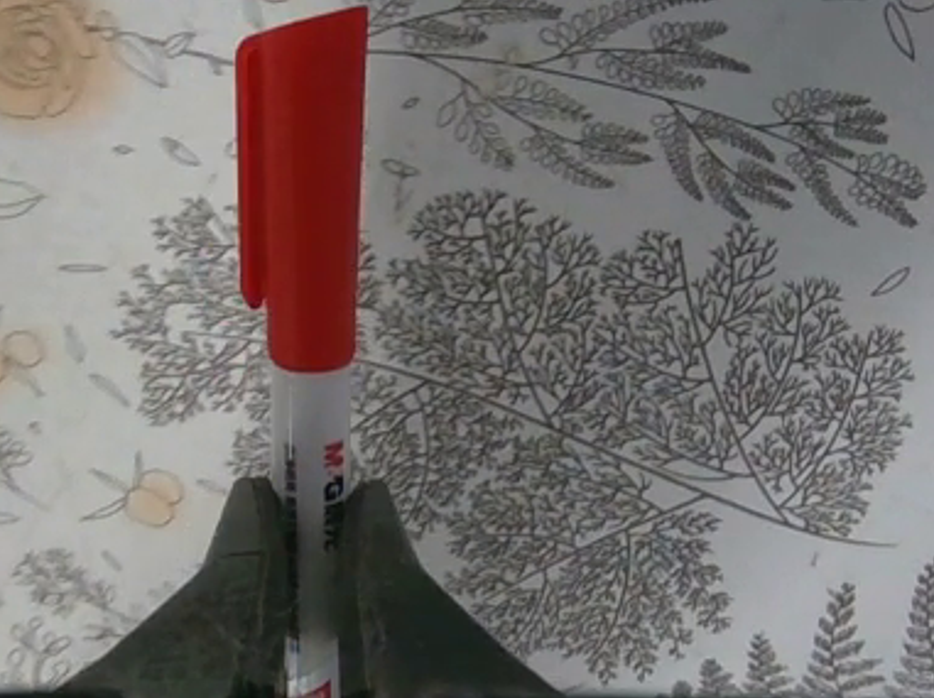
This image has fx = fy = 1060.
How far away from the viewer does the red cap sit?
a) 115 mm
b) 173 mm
a) 115 mm
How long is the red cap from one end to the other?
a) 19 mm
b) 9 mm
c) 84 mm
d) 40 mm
d) 40 mm
